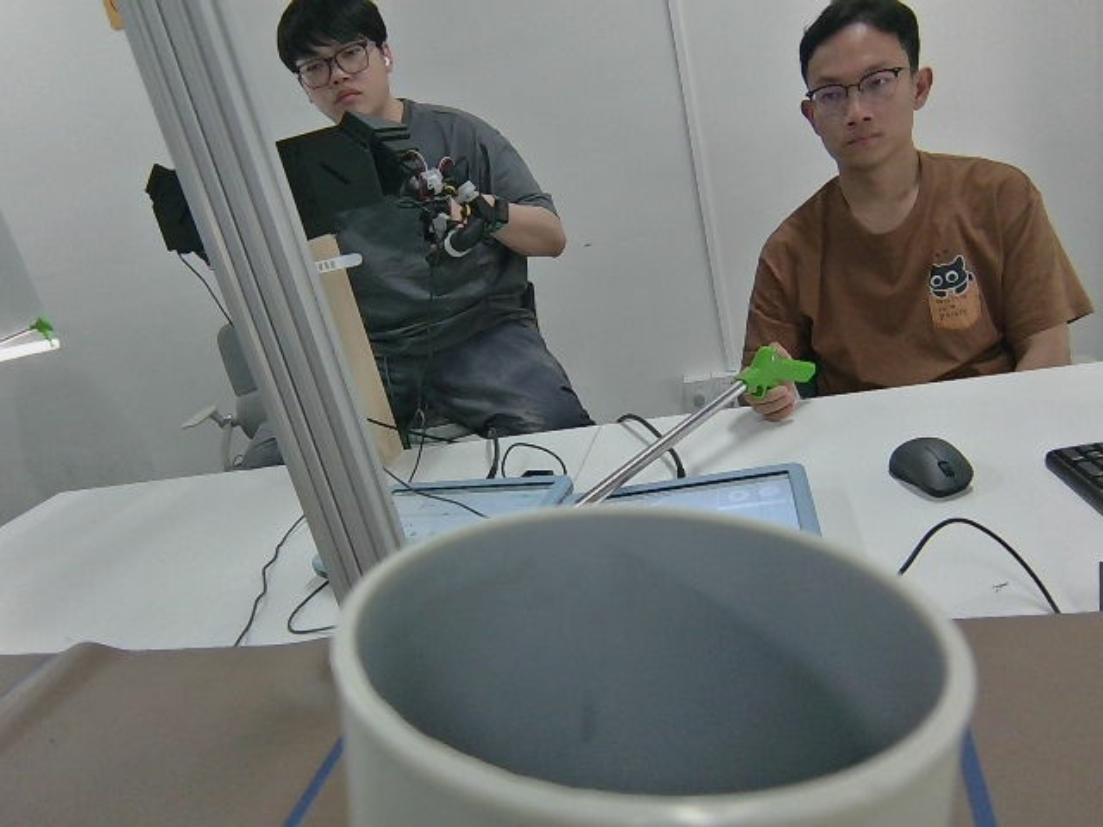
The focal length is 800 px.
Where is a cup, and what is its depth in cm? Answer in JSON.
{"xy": [598, 664], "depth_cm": 14.9}
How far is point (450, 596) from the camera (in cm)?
13.6
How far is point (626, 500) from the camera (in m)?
0.97
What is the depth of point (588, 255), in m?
2.43
